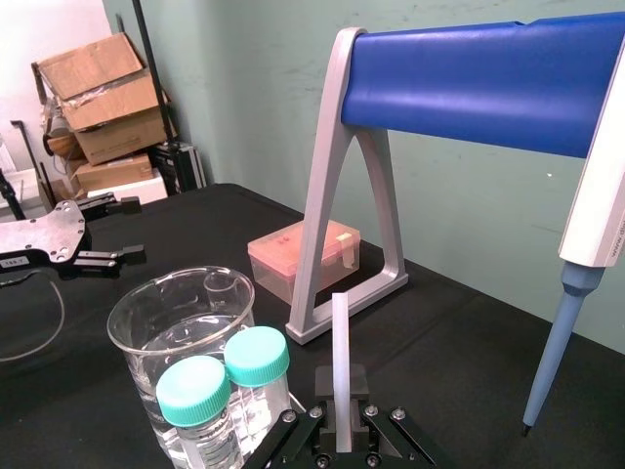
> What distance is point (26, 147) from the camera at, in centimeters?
216.5 cm or so.
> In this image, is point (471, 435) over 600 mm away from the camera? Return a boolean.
False
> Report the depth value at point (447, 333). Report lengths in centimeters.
37.8 cm from the camera.
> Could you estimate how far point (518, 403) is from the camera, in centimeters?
Somewhere near 30.2 cm.
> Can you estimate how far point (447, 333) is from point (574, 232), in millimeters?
Close to 227 mm.
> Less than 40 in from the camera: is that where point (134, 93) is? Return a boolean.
False
